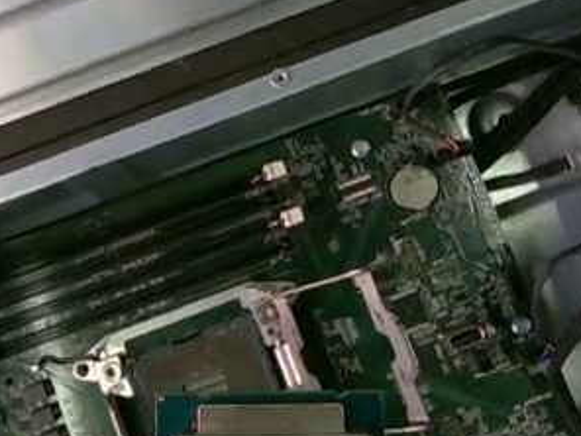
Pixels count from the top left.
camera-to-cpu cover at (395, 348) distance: 33 cm
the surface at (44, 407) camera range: 33 cm
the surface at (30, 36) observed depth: 36 cm
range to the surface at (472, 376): 34 cm
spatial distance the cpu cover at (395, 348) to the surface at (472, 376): 4 cm
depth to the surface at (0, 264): 33 cm
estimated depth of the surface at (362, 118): 35 cm
